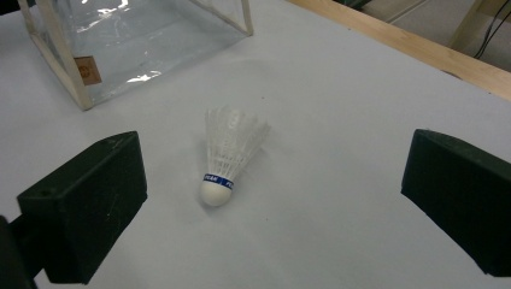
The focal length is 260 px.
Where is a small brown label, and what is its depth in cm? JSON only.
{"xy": [84, 68], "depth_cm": 27.1}
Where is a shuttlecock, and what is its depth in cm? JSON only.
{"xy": [225, 158], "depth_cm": 22.8}
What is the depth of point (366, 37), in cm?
38.6
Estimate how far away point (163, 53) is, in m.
0.361
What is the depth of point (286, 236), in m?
0.211
